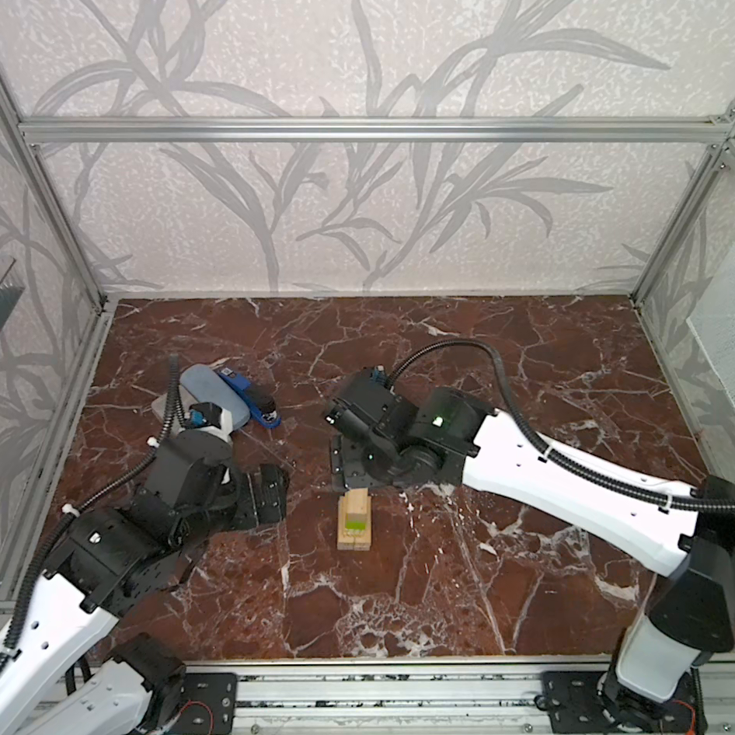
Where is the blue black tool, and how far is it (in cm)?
(261, 405), 101.2 cm
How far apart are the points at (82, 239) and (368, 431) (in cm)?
85.8
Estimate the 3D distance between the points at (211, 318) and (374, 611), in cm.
66.7
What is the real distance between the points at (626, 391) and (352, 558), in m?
0.613
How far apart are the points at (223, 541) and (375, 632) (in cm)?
26.9
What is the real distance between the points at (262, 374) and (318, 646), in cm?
49.8
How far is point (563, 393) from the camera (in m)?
1.085
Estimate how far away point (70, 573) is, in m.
0.471
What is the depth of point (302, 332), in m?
1.180
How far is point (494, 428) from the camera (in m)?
0.515
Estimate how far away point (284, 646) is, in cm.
80.3
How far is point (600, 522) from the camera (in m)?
0.477
